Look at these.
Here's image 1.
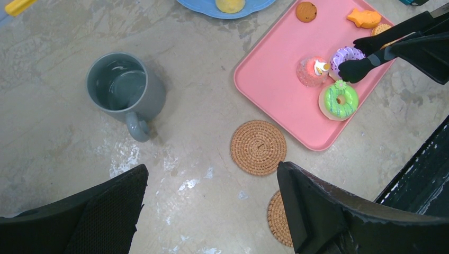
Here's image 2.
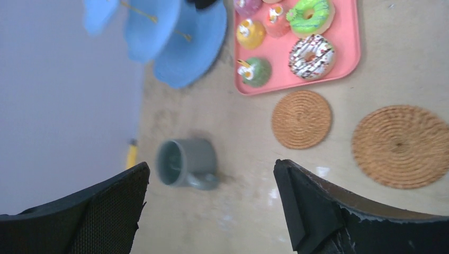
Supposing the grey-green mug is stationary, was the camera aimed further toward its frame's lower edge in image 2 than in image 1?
No
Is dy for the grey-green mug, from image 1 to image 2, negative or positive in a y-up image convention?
Negative
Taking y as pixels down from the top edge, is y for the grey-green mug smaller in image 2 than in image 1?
No
